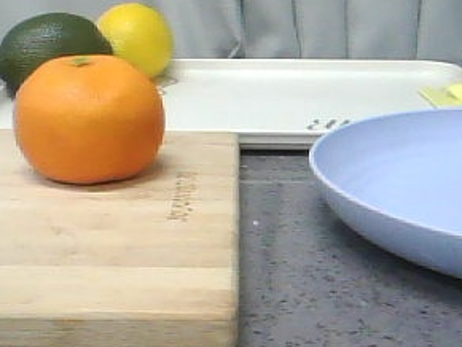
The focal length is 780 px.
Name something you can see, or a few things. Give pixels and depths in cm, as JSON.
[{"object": "whole orange fruit", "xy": [80, 120], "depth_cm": 35.6}, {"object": "yellow lemon", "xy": [137, 34], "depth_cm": 64.1}, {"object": "yellow utensil on tray", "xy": [456, 94], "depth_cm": 60.4}, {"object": "green lime", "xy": [34, 40], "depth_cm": 58.5}]
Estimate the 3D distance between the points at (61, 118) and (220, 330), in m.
0.148
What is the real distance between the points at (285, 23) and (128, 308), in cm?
62.2
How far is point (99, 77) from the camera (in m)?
0.365
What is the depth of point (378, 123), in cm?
44.4
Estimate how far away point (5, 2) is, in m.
0.835
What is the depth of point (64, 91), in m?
0.357
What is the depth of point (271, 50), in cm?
82.8
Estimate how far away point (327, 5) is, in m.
0.804
